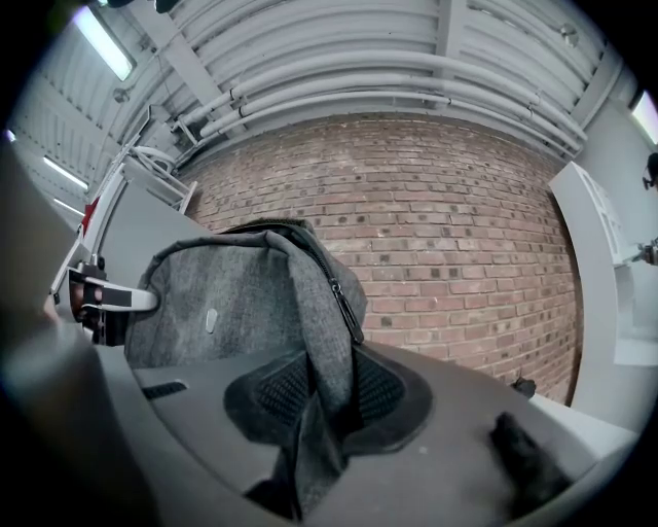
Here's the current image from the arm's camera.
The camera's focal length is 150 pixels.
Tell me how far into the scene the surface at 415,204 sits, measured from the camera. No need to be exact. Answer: approximately 63 cm
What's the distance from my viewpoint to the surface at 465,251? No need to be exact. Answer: approximately 54 cm
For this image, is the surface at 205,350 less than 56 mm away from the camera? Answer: no
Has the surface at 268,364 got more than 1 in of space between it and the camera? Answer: yes
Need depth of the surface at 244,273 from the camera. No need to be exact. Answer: approximately 14 cm
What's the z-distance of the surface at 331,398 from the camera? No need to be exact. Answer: approximately 7 cm
